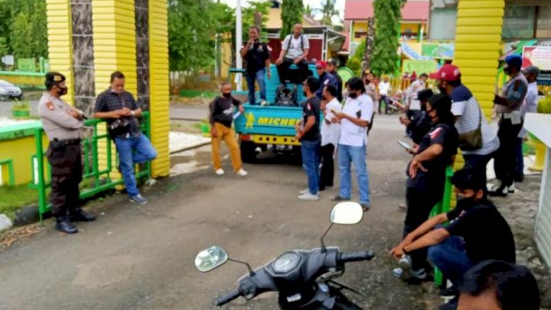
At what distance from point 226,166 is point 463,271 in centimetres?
705

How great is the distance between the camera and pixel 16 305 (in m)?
4.33

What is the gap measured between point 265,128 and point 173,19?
52.4 ft

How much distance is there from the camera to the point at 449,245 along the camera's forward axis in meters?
3.85

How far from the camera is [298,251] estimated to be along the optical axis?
2.45 meters

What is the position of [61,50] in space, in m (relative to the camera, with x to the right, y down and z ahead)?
(-3.20, -1.56, 7.59)

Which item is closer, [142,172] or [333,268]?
[333,268]

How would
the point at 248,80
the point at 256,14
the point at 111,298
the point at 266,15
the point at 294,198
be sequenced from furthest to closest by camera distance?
the point at 266,15
the point at 256,14
the point at 248,80
the point at 294,198
the point at 111,298

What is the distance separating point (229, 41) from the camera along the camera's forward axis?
2837cm

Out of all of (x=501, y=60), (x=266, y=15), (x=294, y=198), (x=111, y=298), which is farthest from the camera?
(x=266, y=15)

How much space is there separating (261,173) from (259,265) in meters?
4.50

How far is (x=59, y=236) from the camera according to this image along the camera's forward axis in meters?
5.99

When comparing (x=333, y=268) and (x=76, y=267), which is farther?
(x=76, y=267)

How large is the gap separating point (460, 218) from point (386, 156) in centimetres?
846

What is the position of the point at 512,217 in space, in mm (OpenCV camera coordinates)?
(2940, 770, 6338)

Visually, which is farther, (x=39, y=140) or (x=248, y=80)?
(x=248, y=80)

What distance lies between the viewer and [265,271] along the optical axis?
239 cm

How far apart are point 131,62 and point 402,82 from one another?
23440 mm

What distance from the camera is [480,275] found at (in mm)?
1665

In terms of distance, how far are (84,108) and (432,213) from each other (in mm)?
5295

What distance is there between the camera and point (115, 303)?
4382mm

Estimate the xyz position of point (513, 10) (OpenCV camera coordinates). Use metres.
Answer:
(3.38, -2.06, 7.26)

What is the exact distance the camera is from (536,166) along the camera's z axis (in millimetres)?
9441
